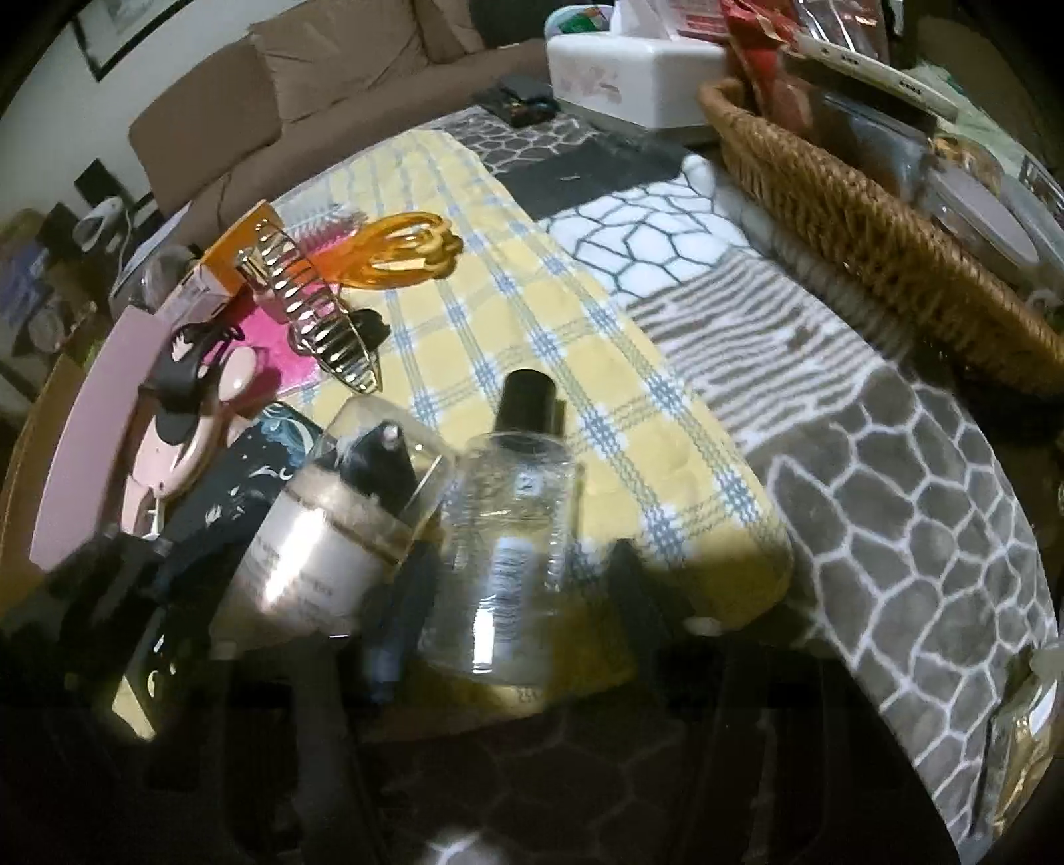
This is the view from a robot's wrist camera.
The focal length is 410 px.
Side to side, the width of the black cap at (526, 406) is about 1.8 centimeters.
The distance separating the black cap at (526, 406) and the wicker basket at (792, 175) is roughly 15.3 centimeters.
